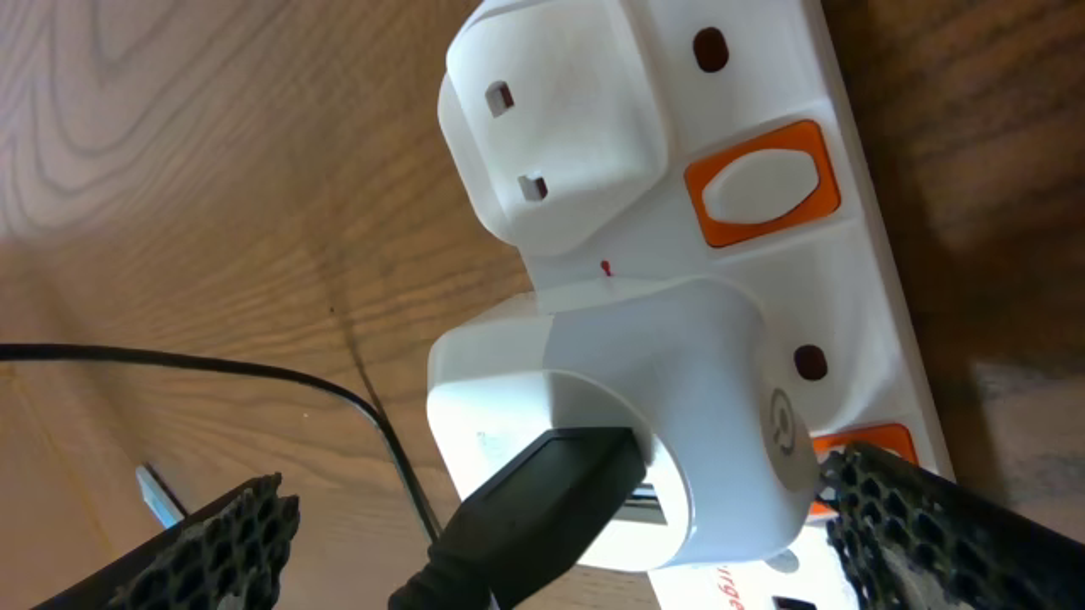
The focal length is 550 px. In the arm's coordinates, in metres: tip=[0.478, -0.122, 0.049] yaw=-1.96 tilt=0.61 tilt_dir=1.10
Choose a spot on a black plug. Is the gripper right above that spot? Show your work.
Black plug: pixel (526, 526)
Spot straight below the gripper: (672, 368)
Error right in the picture ≈ 0.016 m (as if seen from straight overhead; perspective puts the point's pixel left of the landing spot)
Error up in the picture ≈ 0.022 m (as if seen from straight overhead; perspective puts the point's pixel below the landing spot)
Picture right, in the arm's axes = (cos(yaw), sin(yaw)) = (cos(-1.96), sin(-1.96)) = (-0.379, -0.925)
Picture up, in the arm's axes = (-sin(yaw), cos(yaw)) = (0.925, -0.379)
Move = error right × picture right + error up × picture up = 0.016 × (-0.379, -0.925) + 0.022 × (0.925, -0.379) = (0.014, -0.023) m
New position = tip + move = (0.478, -0.122) + (0.014, -0.023) = (0.492, -0.145) m
Distance to move = √(0.014² + (-0.023)²) = 0.027 m
Lined up (within 0.02 m)? 0.027 ≥ 0.02, so no
